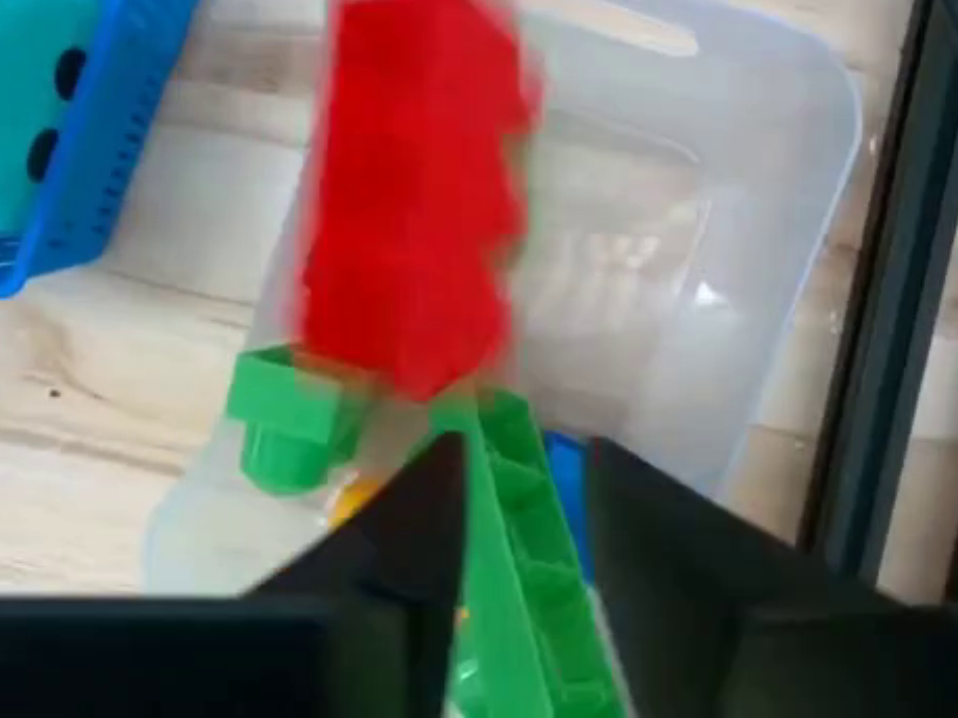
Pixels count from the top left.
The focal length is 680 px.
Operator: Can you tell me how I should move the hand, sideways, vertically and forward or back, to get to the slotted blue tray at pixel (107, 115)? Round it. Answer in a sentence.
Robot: For the tool tip to get to the slotted blue tray at pixel (107, 115), move it 13 cm to the left, 5 cm up and 14 cm forward.
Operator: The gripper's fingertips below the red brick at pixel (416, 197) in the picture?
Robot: Yes.
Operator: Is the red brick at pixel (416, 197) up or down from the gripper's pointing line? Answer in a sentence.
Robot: For pointing at the red brick at pixel (416, 197), the required vertical shift in the gripper frame is up.
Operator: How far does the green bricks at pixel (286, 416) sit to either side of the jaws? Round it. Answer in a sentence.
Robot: The sideways correction needed to align the end effector with the green bricks at pixel (286, 416) is 6 cm to the left.
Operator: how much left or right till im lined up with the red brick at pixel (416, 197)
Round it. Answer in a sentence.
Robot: The lateral shift required before the jaws line up with the red brick at pixel (416, 197) is 2 cm to the left.
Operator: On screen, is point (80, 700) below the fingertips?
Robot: Yes.
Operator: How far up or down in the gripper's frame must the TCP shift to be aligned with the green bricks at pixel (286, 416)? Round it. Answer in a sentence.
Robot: The up/down offset of the green bricks at pixel (286, 416) from the tool axis, in the gripper's own frame, is 3 cm down.
